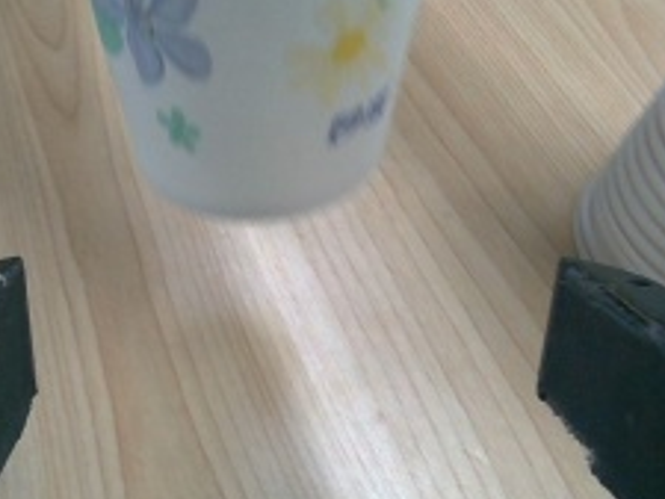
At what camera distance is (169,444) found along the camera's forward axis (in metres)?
0.158

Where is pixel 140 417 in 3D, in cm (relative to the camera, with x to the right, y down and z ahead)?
(-5.0, 4.4, 16.0)

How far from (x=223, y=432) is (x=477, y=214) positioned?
10.8 cm

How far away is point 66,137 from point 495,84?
15.9 cm

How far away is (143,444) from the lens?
156 millimetres

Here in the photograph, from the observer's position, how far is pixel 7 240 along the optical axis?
184 millimetres

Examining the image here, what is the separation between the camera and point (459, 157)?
0.753 ft

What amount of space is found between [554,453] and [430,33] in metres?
0.169

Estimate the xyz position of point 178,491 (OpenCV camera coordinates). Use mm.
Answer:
(-37, 59, 152)

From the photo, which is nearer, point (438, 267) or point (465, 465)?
point (465, 465)

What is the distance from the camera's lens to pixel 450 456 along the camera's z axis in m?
0.168

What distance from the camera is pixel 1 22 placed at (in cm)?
24.1

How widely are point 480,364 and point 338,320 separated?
0.132 feet

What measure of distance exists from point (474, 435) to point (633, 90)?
0.160 m

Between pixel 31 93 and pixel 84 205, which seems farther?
pixel 31 93

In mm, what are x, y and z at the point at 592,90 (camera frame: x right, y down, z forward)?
(96, -60, 260)

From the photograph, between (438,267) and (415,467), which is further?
(438,267)

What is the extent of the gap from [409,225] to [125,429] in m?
0.106

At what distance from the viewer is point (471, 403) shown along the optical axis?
0.178m

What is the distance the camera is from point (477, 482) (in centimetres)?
16.6

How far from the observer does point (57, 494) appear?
0.146m

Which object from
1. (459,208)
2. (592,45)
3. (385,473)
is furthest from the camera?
(592,45)

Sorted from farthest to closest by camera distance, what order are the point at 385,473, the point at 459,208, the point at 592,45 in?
the point at 592,45, the point at 459,208, the point at 385,473
